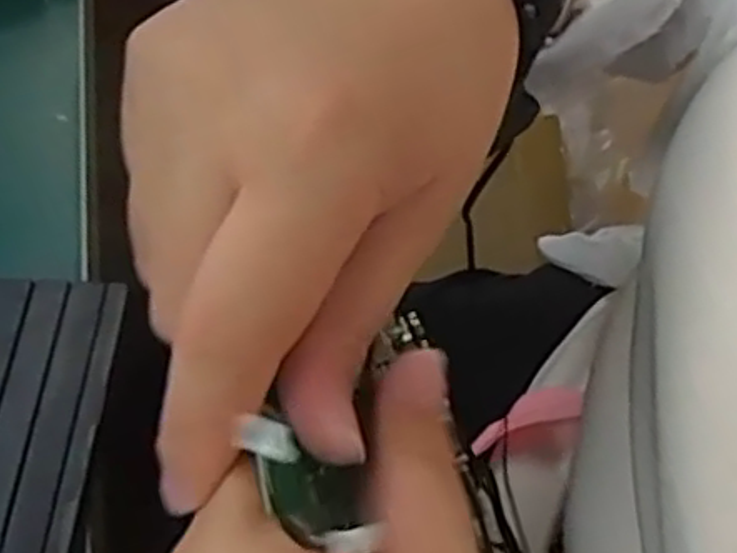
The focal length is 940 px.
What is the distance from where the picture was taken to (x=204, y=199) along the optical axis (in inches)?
7.09

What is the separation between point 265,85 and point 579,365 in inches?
9.90

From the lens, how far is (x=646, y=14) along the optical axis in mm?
312

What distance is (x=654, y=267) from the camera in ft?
0.882

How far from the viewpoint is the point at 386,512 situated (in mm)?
194

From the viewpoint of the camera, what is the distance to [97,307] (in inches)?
13.35

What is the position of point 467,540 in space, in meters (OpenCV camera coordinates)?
(0.021, 0.054, 0.194)

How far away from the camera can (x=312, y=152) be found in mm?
174

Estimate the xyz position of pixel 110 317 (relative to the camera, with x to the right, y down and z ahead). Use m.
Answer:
(-0.088, 0.014, 0.331)

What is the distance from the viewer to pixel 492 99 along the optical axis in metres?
0.219

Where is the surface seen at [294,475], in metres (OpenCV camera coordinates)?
(-0.015, 0.041, 0.197)

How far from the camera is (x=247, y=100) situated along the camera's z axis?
181mm

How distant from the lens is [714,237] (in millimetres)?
246
